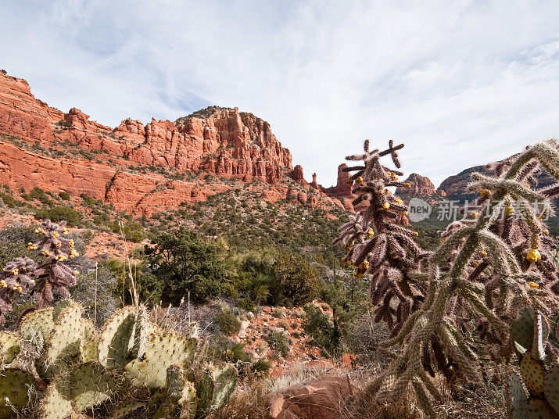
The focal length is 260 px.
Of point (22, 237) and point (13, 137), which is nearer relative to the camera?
point (22, 237)

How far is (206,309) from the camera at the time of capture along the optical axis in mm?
10132

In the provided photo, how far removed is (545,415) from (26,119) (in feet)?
172

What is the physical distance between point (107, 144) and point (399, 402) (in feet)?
183

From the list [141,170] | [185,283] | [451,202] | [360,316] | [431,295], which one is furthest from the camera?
[141,170]

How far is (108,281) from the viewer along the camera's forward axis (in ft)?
29.8

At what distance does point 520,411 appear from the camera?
1.31 metres

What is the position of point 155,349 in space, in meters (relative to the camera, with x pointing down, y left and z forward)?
(1.21, 1.08, 2.23)

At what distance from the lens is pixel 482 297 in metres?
2.18

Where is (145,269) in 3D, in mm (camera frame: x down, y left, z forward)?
(2885, 6486, 12403)

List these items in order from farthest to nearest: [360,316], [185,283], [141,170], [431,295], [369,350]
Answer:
1. [141,170]
2. [185,283]
3. [360,316]
4. [369,350]
5. [431,295]

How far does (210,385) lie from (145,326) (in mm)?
767

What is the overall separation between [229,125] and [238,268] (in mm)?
60134

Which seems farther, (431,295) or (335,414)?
(335,414)

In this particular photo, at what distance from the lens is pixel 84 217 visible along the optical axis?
24990mm

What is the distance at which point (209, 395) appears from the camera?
2.19 metres

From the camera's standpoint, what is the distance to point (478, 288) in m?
1.26

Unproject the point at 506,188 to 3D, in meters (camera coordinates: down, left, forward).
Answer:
(-0.10, -1.03, 1.23)

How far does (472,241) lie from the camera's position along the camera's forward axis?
1.31 meters

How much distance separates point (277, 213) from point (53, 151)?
33.1 metres

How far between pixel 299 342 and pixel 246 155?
5595 centimetres

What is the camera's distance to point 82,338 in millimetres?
2319

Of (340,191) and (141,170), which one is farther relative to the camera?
(340,191)
